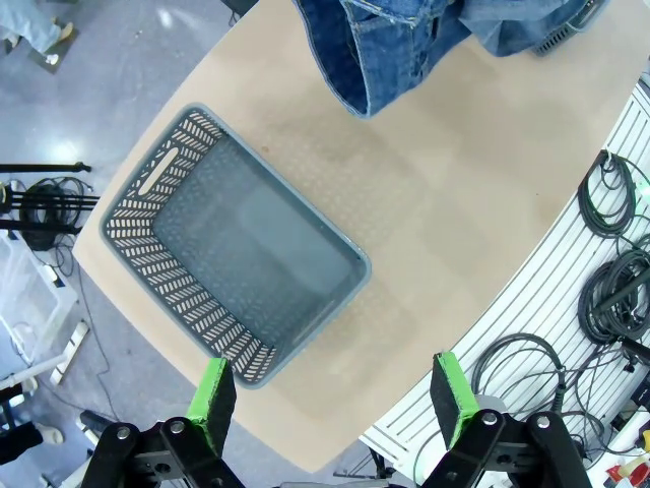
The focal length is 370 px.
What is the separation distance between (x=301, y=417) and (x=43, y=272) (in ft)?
4.979

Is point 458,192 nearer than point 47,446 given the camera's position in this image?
Yes

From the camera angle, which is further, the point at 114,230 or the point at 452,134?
the point at 452,134

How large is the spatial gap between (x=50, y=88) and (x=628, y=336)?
2.543m

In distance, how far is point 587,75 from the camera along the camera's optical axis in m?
0.470

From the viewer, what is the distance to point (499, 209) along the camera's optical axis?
504 millimetres

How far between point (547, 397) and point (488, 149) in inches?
21.84

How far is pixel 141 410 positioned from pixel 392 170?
165.6cm

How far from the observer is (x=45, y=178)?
1490mm

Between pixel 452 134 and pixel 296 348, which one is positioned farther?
pixel 452 134

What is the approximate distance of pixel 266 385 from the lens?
55.5 cm

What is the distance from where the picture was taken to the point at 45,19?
1.189 m

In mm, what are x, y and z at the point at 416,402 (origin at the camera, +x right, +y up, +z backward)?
(188, -315, -679)

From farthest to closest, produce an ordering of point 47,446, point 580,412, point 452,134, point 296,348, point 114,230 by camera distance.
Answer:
point 47,446, point 580,412, point 452,134, point 114,230, point 296,348

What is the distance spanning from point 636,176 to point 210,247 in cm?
89.6

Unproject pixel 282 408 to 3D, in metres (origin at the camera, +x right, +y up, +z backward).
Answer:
(-0.066, -0.264, -0.555)

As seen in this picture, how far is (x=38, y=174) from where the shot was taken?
1501mm

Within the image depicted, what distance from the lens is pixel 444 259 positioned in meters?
0.517

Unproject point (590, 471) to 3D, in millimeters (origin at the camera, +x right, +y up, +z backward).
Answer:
(697, -588, -636)

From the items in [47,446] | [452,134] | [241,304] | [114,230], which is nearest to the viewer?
[114,230]

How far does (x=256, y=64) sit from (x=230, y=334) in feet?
1.343

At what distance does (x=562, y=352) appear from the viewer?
2.120 ft

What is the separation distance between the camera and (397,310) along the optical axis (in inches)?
20.79
